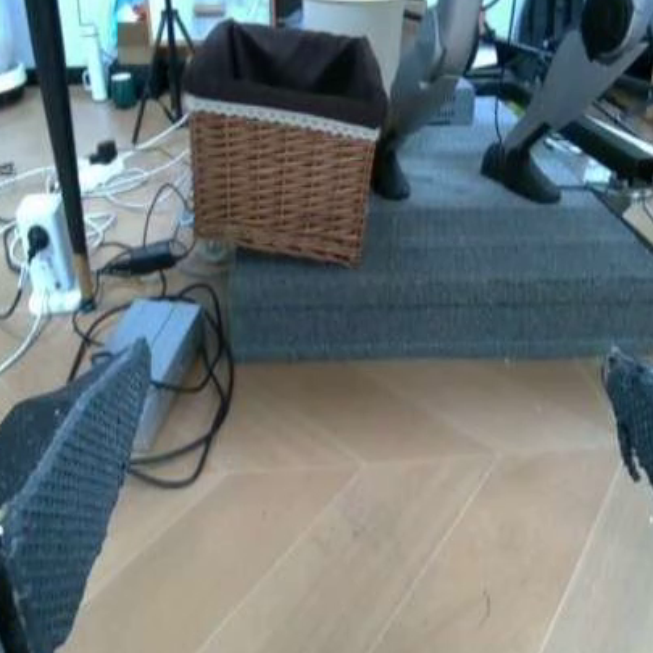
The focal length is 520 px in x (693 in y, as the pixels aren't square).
Measured along its longest side, the wicker basket is about 29 cm.
As the crow flies, the cup at (121,84) to the wicker basket at (282,178) is 152 cm.
Of the cup at (121,84) and the wicker basket, the more distant from the viewpoint is the cup.
